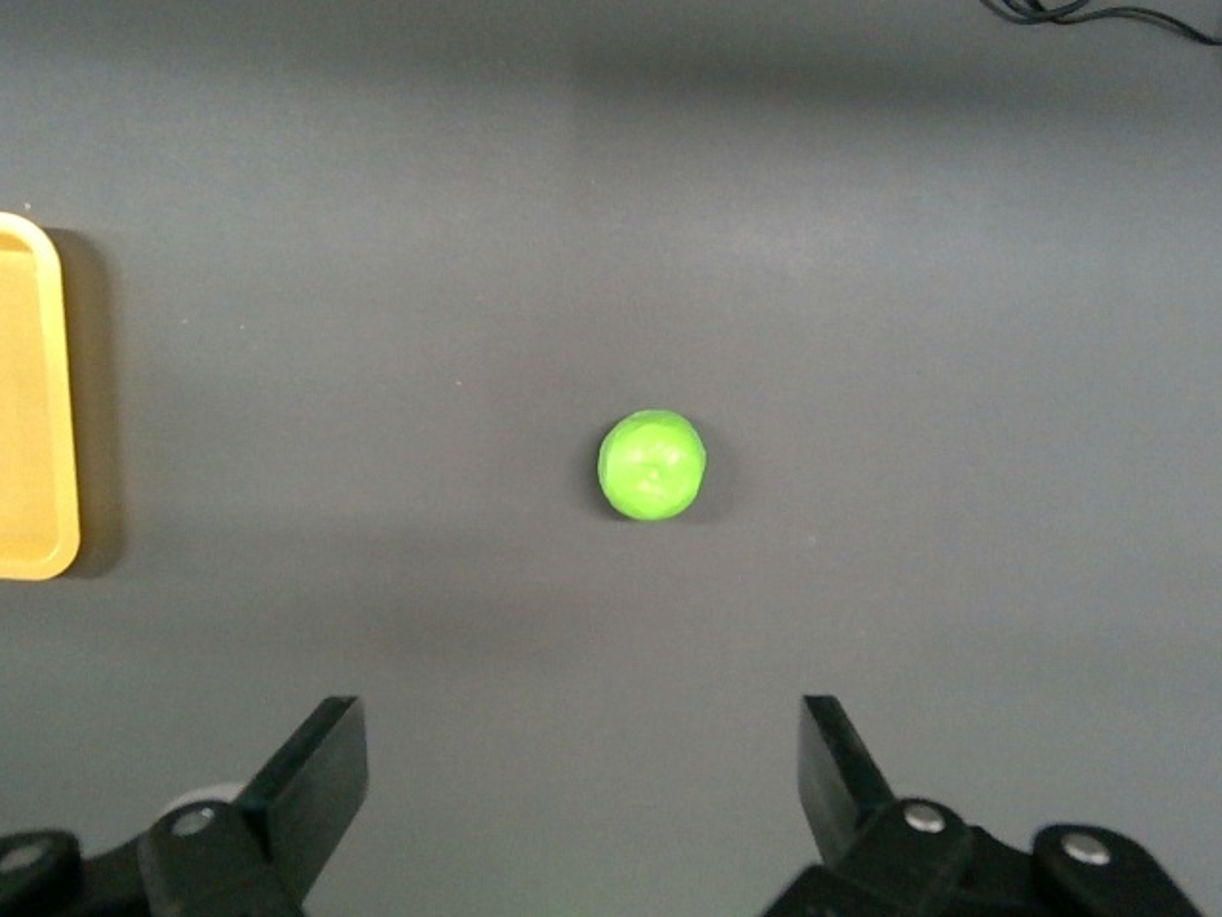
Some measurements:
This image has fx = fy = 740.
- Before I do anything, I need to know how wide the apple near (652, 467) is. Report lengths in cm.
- 7.4 cm
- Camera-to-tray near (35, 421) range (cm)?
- 55.6 cm
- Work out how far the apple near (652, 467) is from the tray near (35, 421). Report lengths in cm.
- 47.1 cm
